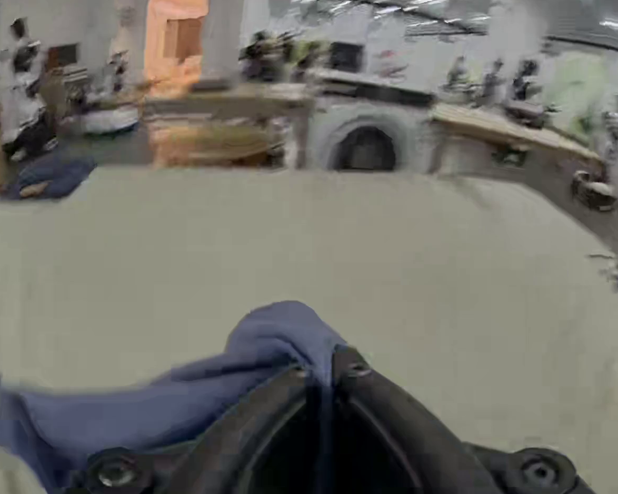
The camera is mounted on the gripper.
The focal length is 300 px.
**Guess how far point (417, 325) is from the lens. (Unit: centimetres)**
around 43.9cm

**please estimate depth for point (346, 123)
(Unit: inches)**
around 48.4in

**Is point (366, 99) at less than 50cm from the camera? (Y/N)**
N

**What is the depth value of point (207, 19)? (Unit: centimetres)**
around 438.8cm

